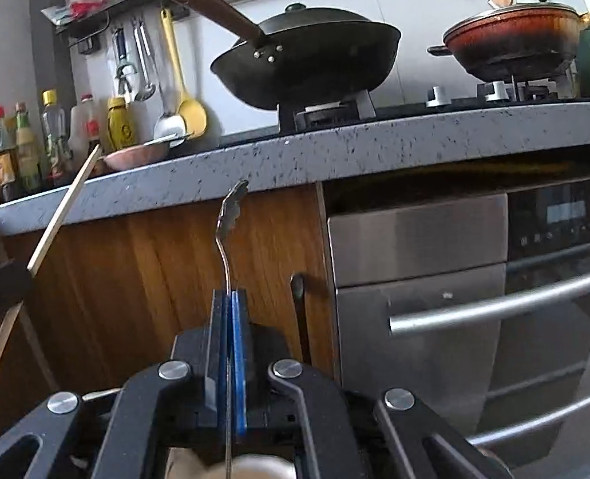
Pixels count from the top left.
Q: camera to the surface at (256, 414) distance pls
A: about 0.073 m
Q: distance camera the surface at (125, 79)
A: about 0.817 m
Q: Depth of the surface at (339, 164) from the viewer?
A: about 0.307 m
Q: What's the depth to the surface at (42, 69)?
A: about 0.776 m
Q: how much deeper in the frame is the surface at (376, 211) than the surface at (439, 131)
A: about 0.057 m
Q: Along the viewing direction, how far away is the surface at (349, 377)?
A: about 0.405 m
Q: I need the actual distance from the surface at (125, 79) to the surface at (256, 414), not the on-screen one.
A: about 0.994 m
